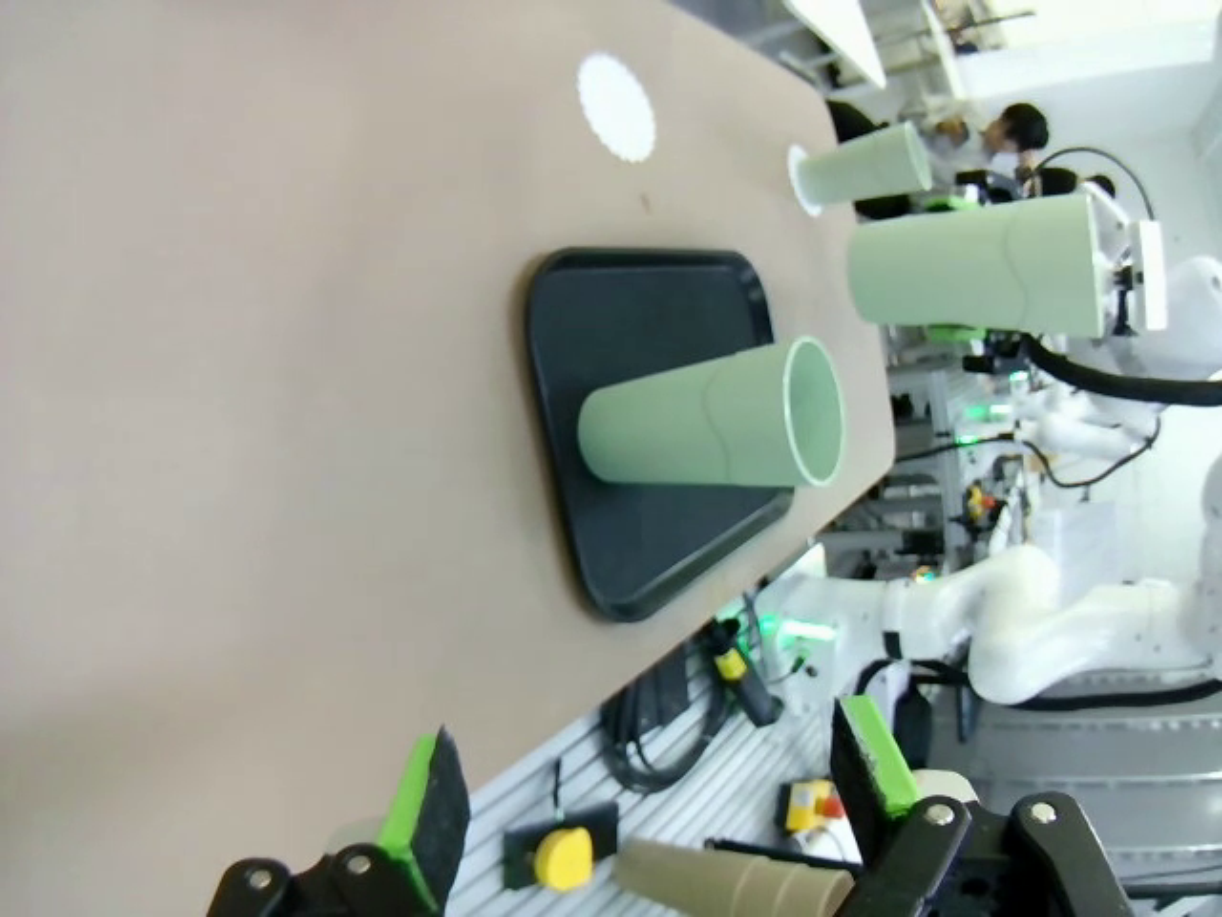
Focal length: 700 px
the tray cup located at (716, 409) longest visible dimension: 175 millimeters
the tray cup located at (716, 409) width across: 72 millimeters
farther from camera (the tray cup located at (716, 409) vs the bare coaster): the bare coaster
